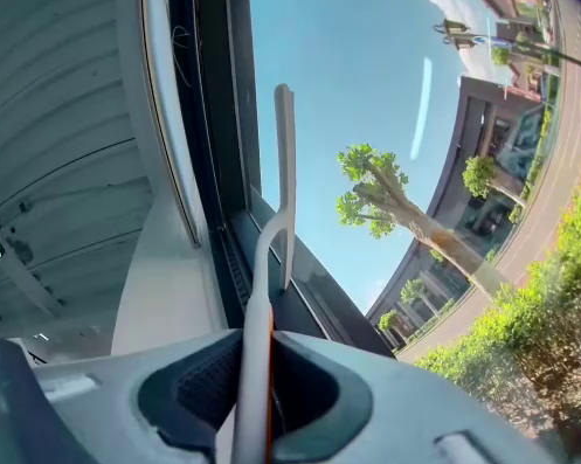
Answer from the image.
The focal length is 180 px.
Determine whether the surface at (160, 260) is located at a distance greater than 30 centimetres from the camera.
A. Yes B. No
A.
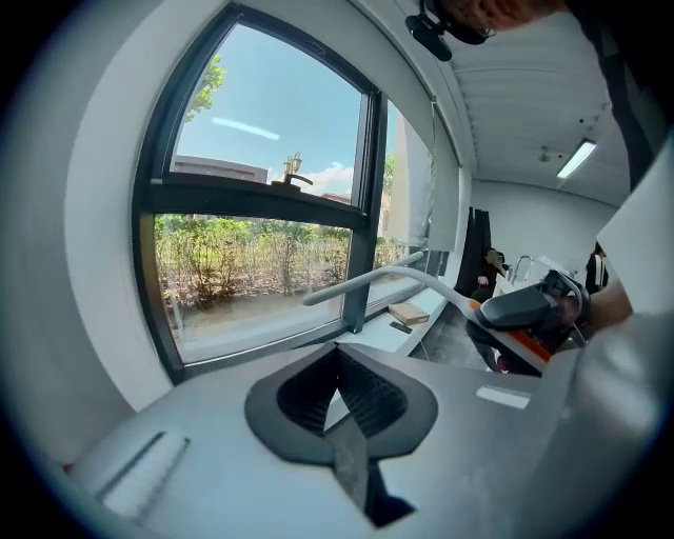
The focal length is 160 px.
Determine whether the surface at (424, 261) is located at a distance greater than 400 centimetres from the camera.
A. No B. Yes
A.
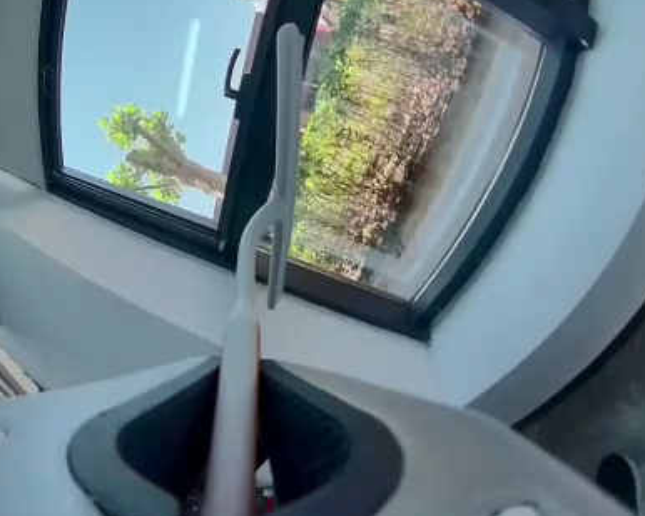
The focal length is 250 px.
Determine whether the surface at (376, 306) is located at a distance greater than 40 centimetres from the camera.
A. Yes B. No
A.
